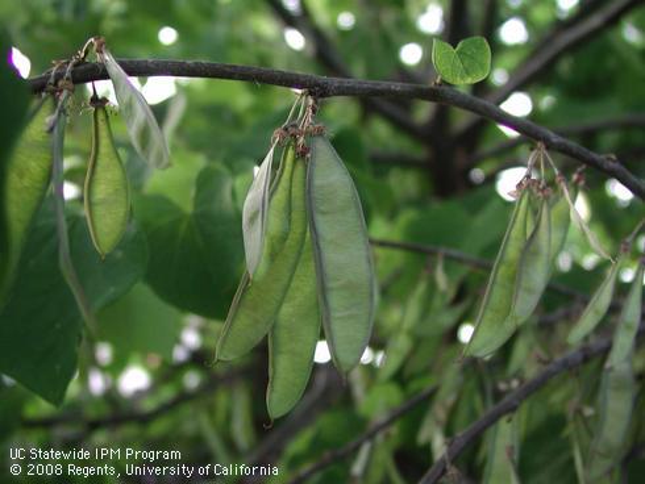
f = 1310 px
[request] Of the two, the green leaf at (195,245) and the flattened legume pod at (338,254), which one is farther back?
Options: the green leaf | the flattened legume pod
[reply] the green leaf
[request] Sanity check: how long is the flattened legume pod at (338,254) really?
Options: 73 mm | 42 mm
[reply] 73 mm
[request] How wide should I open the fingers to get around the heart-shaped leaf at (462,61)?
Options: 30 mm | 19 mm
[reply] 19 mm
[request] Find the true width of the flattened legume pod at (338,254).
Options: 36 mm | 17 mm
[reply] 17 mm
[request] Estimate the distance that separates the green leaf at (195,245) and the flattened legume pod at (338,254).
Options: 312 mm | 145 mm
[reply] 145 mm
